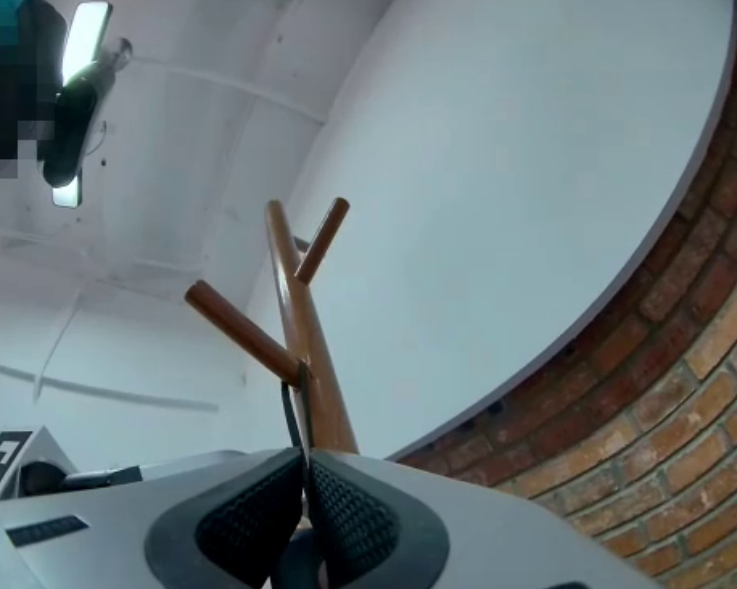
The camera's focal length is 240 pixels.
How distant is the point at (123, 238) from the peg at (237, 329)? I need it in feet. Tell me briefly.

About 7.7 ft.

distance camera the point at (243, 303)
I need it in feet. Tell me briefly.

7.0 ft, roughly.

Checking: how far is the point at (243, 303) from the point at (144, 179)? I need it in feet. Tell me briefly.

~4.5 ft

